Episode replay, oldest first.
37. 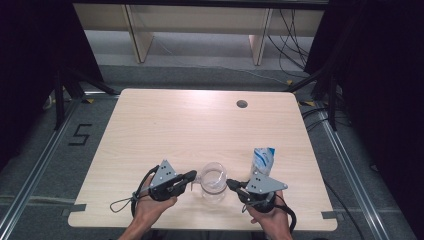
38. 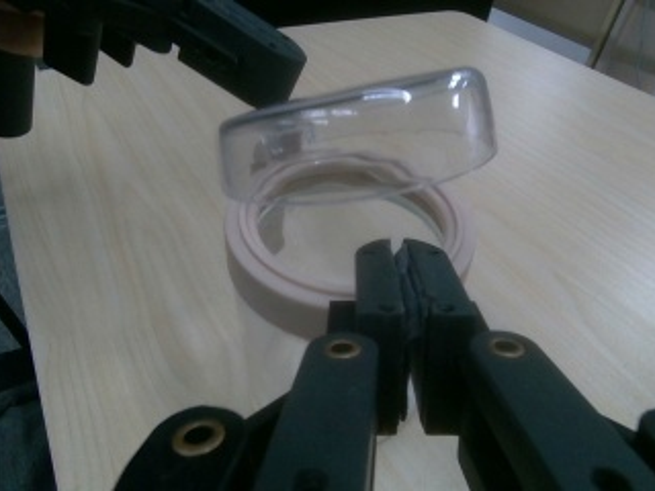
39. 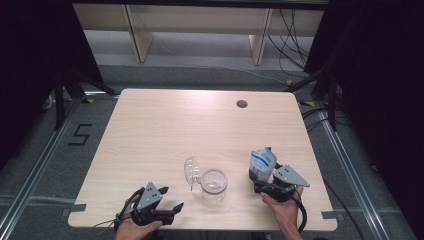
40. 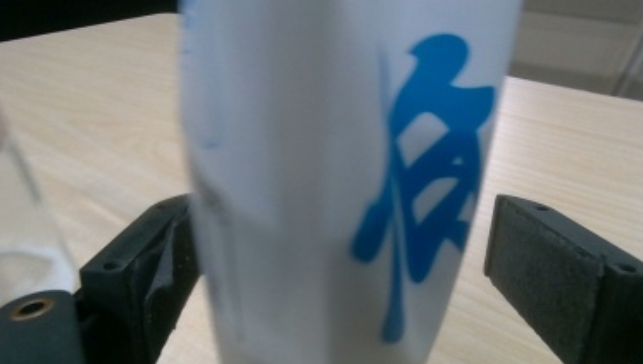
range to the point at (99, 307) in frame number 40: 6.1 cm.
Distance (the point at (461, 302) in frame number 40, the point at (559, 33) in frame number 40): 120.6 cm.
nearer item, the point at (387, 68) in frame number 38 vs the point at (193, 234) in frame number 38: The point at (193, 234) in frame number 38.
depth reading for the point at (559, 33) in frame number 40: 109.3 cm.
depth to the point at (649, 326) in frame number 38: 23.3 cm.
